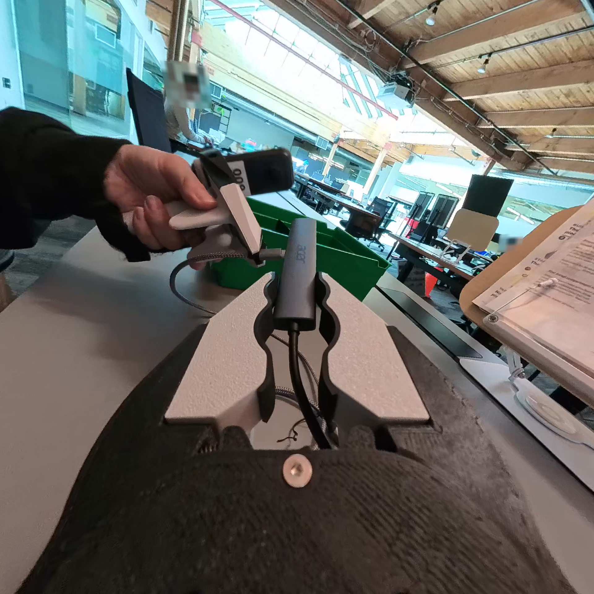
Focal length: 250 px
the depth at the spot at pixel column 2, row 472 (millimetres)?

128

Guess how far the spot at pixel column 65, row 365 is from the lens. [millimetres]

186

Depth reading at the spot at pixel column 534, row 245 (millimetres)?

377

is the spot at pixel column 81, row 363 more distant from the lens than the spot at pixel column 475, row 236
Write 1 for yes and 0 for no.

0

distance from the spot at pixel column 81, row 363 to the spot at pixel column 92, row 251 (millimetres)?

197

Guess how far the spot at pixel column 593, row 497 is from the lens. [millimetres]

270

